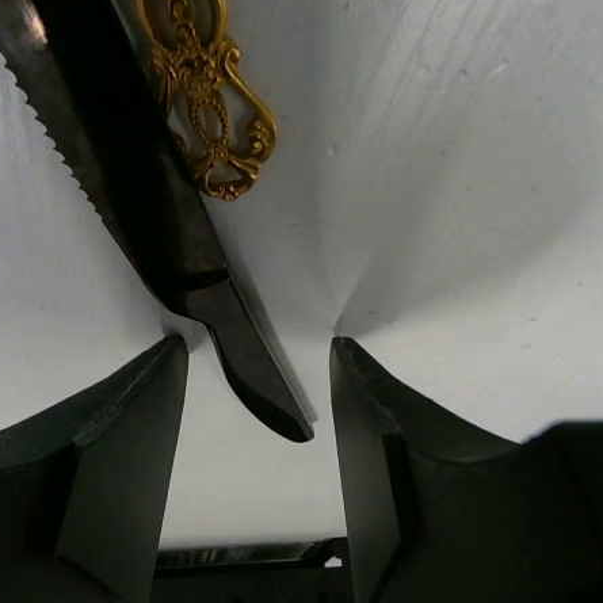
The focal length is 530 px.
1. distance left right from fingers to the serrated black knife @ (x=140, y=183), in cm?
From here, 1.9 cm left.
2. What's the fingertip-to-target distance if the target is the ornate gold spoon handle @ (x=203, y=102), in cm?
8.0 cm away.
